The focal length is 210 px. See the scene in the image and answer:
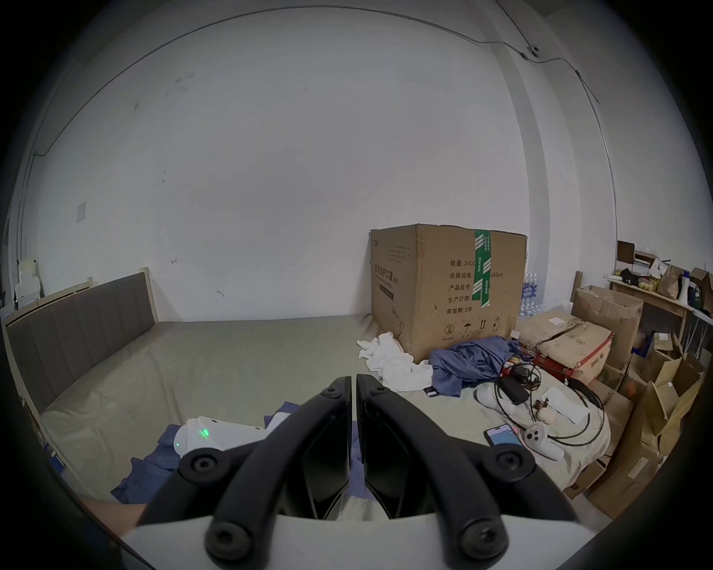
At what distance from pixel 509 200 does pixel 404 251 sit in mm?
1353

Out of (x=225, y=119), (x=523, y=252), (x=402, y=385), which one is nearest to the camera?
(x=402, y=385)

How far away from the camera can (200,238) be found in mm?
1016

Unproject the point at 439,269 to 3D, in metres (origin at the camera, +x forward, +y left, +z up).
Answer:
(0.638, -0.263, 0.051)

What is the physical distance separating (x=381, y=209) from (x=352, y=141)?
0.455m

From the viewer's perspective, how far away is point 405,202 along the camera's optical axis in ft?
3.903

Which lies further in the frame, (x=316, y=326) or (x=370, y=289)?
(x=370, y=289)

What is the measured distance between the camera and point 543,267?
131.8 cm

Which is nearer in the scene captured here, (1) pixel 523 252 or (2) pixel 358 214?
(1) pixel 523 252

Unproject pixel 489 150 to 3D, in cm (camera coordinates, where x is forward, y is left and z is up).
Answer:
(120.3, -102.5, 104.2)

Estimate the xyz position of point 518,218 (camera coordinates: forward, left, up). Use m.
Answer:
(1.380, -1.364, 0.570)

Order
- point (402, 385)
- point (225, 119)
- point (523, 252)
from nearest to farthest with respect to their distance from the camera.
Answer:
point (402, 385), point (523, 252), point (225, 119)

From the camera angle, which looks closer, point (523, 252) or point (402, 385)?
point (402, 385)

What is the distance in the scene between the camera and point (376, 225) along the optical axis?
3.909 ft

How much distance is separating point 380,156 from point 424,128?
409 millimetres

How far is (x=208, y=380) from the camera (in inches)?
22.36

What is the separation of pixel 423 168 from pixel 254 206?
104.0cm

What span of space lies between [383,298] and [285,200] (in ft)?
2.469

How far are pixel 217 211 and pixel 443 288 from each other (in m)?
1.227

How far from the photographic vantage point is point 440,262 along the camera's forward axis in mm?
633

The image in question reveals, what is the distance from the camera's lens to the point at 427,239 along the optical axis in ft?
2.000

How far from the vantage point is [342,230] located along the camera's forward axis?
3.822ft

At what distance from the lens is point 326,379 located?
64.6 centimetres
